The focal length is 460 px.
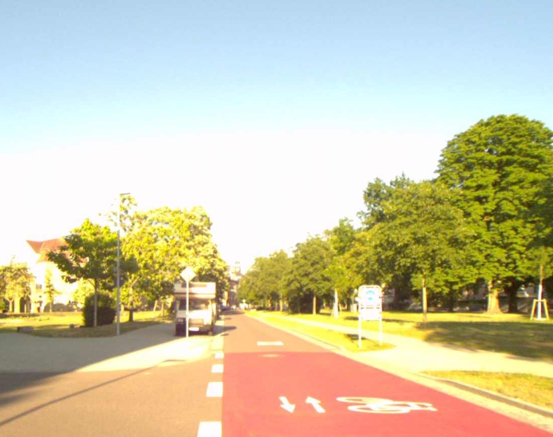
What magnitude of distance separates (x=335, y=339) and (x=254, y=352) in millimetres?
5850

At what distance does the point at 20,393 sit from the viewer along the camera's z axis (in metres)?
7.61

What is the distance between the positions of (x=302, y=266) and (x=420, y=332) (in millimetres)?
30409

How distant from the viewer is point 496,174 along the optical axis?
48.0 meters

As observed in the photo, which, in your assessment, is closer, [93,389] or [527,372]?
[93,389]

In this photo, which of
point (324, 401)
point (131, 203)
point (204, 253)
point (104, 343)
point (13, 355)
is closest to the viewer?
point (324, 401)

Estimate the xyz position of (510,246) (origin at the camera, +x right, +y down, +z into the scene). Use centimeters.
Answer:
(2040, 304, 4599)

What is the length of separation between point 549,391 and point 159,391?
22.7ft

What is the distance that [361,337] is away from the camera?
2044 cm

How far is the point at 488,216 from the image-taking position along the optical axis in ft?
163

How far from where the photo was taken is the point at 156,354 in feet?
48.0

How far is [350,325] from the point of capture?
30368mm

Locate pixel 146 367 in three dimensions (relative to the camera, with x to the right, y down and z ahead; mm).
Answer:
(-3569, 4018, 11707)

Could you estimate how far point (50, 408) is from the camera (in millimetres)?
6406

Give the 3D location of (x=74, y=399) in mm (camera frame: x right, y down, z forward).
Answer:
(-3514, 3095, 7126)

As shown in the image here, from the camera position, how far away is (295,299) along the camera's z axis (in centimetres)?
6469

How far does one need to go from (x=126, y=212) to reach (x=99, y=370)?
77.7ft

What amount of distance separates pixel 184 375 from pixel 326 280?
4241 cm

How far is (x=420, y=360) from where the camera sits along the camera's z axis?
13191 millimetres

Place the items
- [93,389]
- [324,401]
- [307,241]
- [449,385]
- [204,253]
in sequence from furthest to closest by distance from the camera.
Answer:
[204,253] > [307,241] > [449,385] > [93,389] > [324,401]

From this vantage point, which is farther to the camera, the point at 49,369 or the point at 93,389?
the point at 49,369

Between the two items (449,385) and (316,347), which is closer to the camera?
(449,385)

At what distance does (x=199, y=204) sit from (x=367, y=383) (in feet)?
186
